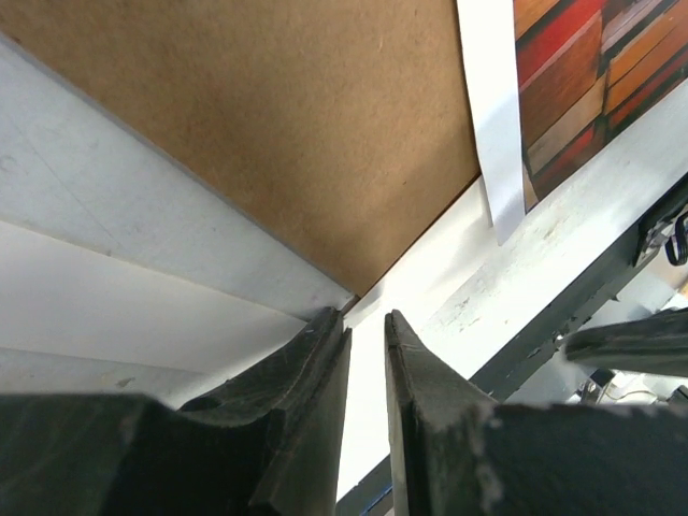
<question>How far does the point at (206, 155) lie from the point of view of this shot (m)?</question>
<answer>About 0.088 m.</answer>
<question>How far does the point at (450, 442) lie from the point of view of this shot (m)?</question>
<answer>About 0.033 m.</answer>
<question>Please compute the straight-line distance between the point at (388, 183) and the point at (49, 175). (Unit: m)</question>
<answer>About 0.075 m.</answer>
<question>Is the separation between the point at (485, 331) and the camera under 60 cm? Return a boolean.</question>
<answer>True</answer>
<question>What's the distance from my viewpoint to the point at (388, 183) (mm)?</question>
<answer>About 123 mm.</answer>
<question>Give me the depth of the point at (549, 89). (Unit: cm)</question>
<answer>About 13.7 cm.</answer>
